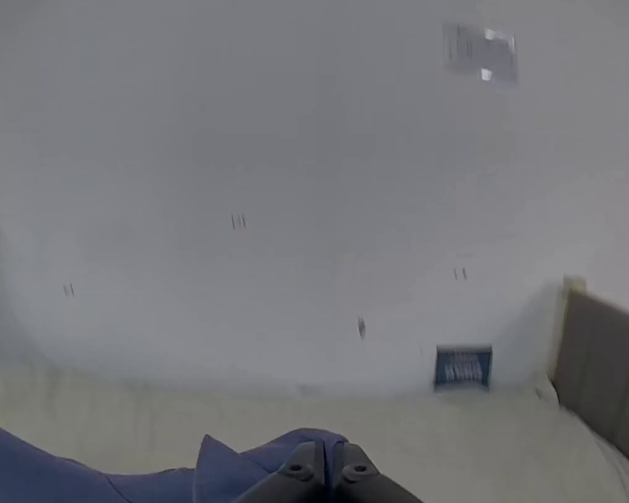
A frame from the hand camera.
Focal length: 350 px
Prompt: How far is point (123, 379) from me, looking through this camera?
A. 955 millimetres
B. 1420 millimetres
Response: A.

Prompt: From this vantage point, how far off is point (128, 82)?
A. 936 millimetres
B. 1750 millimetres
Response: A.

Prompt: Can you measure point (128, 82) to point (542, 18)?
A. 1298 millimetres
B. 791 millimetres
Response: A.

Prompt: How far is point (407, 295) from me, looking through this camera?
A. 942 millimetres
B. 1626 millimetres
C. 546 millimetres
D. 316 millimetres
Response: A.

